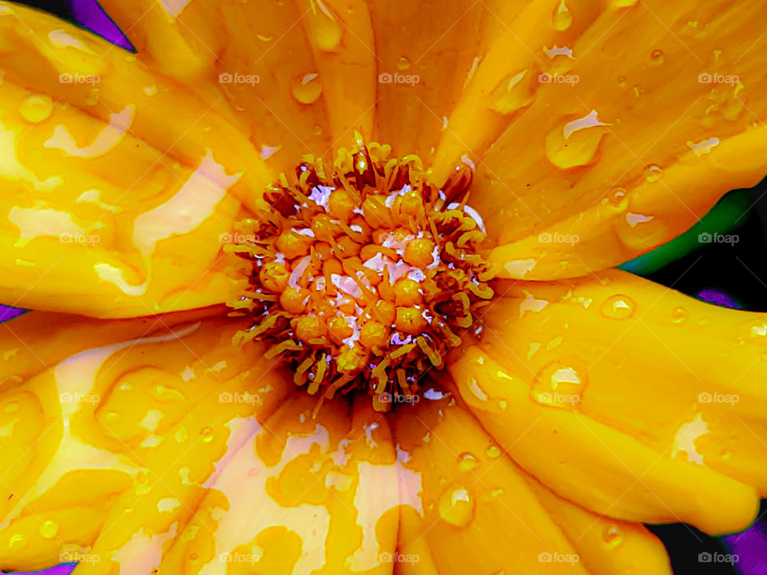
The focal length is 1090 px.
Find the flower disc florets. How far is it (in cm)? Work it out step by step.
Location: (363, 272)
Edge pixels: (238, 339), (470, 179)
Size in the image = √((470 − 238)² + (339 − 179)²) = 282 px
Real size ≈ 1.4 cm
Distance = focal length × real size / size in the image = 1090 × 1.4 / 282 = 5.4 cm
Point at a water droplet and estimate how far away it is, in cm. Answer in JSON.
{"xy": [575, 141], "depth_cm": 5.0}
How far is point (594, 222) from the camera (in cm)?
4.9
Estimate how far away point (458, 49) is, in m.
0.053
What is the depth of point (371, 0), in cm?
5.2
